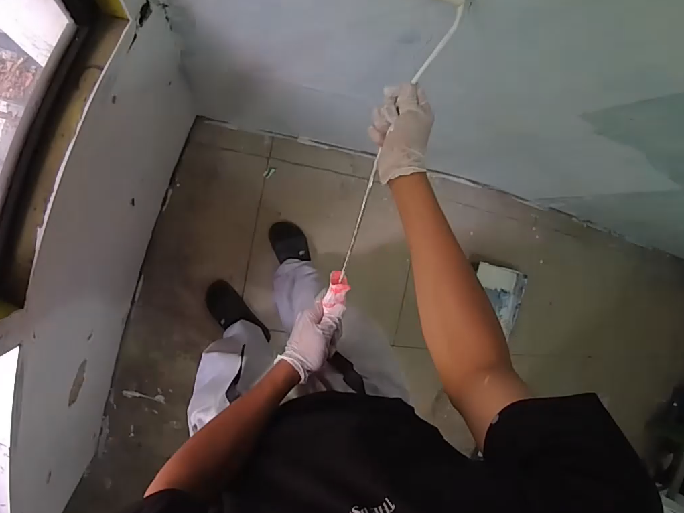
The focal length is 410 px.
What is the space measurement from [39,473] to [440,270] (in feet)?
3.246

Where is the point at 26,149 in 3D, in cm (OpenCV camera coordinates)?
(-47.1, -15.8, 46.8)

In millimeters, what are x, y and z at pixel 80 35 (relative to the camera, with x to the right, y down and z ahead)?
(-409, -346, 482)

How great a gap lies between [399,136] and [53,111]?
20.70 inches

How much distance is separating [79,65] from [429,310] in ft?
2.111

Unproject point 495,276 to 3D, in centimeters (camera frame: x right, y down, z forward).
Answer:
(66.0, 9.0, 168.7)

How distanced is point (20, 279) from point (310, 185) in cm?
110.0

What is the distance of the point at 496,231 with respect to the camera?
1.694 m

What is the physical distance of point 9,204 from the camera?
1.532ft

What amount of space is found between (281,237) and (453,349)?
106.8cm

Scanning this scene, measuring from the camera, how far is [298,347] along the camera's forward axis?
1.872ft

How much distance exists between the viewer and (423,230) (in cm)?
47.7

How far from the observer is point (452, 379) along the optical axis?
1.439 ft

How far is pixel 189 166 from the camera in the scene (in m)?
1.338

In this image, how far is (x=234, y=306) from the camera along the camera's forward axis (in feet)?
4.478

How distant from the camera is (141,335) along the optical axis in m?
1.338

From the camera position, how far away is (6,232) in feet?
1.558
